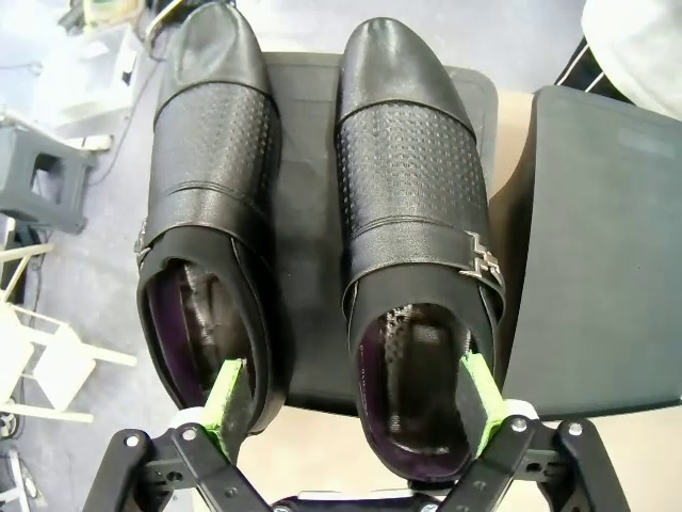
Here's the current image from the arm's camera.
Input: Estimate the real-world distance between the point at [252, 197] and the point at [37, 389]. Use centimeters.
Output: 186.6
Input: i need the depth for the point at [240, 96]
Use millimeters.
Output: 203
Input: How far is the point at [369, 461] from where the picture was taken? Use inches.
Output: 12.9
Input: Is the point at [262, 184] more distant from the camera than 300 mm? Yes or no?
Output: No.
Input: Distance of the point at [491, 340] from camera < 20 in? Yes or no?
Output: Yes.
